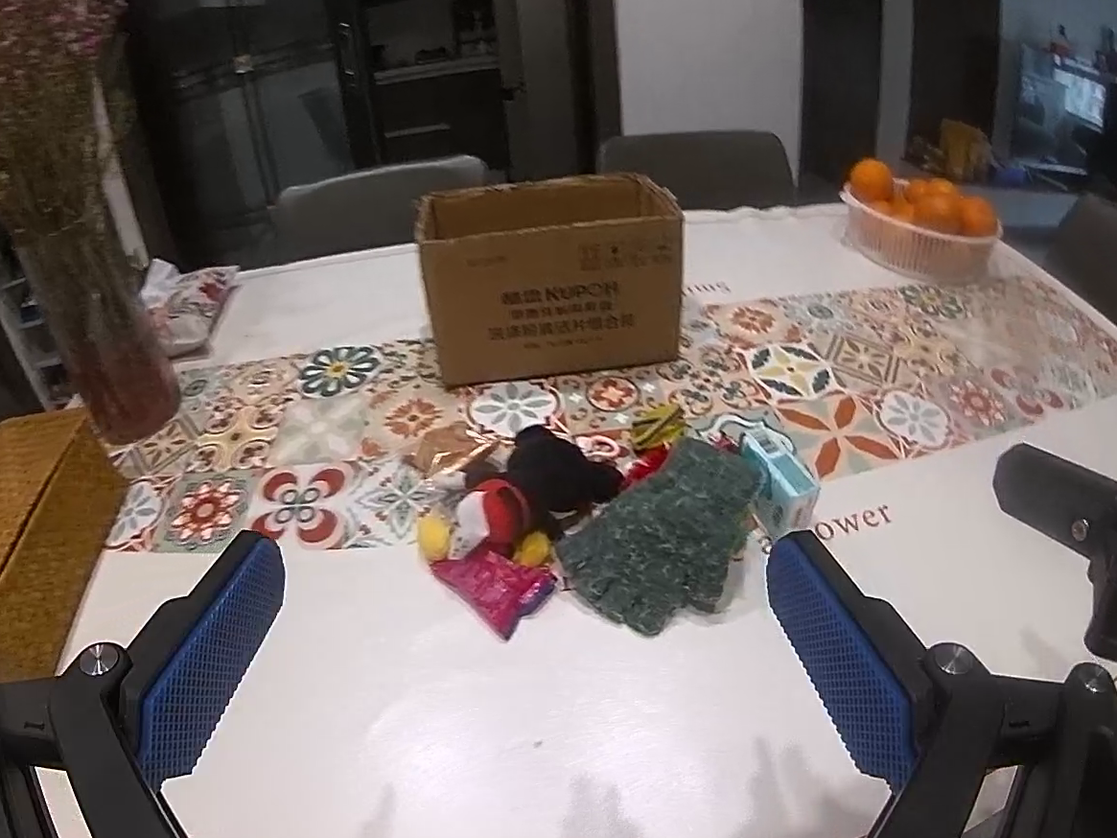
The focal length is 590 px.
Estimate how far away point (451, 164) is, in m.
0.90
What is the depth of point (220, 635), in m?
0.08
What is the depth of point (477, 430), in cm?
52.0
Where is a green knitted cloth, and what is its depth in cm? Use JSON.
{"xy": [663, 545], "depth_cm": 34.1}
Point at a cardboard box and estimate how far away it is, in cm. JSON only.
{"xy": [556, 276], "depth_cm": 51.1}
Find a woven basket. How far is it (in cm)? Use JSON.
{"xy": [39, 501], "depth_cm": 34.7}
